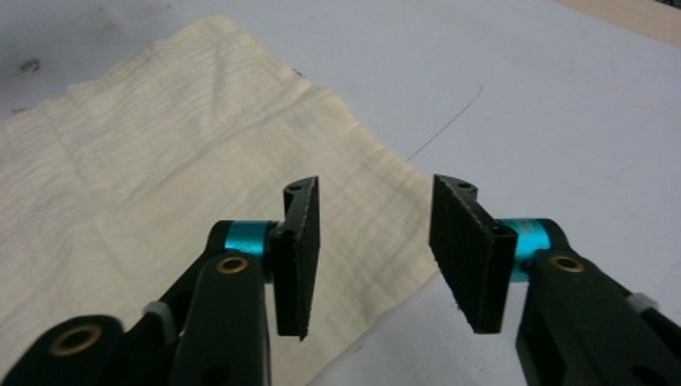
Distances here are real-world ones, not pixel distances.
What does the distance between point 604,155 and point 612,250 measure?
0.190 ft

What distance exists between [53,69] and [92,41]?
1.61 inches

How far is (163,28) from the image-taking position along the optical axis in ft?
1.001

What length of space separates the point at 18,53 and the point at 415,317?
39.3cm

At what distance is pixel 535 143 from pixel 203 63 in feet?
0.797

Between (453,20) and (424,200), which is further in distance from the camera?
(453,20)

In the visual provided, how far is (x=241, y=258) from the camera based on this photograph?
7.0 centimetres

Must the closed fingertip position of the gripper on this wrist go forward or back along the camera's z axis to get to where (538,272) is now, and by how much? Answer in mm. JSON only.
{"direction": "back", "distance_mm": 46}

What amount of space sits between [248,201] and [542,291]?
16.5 centimetres

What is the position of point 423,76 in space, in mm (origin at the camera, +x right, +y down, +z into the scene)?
(57, -80, 240)

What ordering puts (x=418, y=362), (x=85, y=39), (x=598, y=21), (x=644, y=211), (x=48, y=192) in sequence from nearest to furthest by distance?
(x=418, y=362), (x=644, y=211), (x=48, y=192), (x=598, y=21), (x=85, y=39)

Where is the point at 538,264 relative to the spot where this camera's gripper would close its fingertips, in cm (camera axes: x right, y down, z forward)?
(3.0, 0.7, -4.5)

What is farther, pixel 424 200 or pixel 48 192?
pixel 48 192

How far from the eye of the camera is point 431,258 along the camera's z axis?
0.173 m

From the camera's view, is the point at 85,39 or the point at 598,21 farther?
the point at 85,39

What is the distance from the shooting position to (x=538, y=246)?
7.5cm

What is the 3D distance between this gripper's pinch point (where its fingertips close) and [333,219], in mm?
78

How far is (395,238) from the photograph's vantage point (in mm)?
180

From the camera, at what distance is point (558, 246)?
74 millimetres

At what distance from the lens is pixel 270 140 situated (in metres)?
0.223

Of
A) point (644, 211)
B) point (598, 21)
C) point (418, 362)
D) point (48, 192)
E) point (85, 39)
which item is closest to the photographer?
point (418, 362)

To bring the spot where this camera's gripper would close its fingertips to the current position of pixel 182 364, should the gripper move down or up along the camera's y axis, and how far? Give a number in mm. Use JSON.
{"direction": "down", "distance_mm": 17}

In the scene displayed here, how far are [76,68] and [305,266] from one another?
0.321 m

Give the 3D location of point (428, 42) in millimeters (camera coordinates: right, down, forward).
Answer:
(65, -111, 257)

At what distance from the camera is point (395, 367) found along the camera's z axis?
14.9 centimetres

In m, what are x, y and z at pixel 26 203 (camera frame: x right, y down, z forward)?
(-0.197, 0.007, 0.218)

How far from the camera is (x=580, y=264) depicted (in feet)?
0.219
